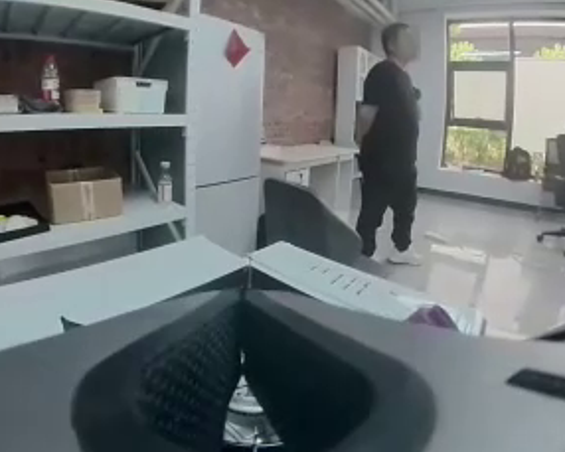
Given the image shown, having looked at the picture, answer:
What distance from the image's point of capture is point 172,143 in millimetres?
1308

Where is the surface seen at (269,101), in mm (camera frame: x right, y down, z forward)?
(-98, -1138, 2589)

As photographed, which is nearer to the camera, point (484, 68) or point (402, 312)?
point (402, 312)

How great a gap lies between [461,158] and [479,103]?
0.874 m

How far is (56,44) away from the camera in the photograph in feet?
3.494

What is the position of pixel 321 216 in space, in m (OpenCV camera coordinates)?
(0.123, -0.030, 0.968)

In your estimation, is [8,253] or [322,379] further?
[8,253]

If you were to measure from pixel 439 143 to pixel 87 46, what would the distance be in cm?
467.5

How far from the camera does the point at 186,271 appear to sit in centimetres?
49.6

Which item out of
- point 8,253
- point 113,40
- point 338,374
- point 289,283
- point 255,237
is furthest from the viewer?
point 255,237

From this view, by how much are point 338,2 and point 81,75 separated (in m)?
3.328

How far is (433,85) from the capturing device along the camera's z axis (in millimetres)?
4072

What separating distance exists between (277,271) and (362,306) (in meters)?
0.102

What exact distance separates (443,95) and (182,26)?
432.9cm

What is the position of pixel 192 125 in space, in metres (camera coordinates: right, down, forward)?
(-0.390, -0.434, 1.210)

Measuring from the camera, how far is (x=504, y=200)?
3992 millimetres

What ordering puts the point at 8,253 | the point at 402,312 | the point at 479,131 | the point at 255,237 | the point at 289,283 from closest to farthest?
the point at 402,312 < the point at 289,283 < the point at 8,253 < the point at 255,237 < the point at 479,131

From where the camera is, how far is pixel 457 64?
153.44 inches

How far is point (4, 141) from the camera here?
1.052m

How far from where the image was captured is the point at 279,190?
1.094 meters

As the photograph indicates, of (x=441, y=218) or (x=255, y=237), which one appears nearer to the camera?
(x=255, y=237)

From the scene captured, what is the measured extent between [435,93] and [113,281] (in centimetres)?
493.8

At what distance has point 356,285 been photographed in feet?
1.097
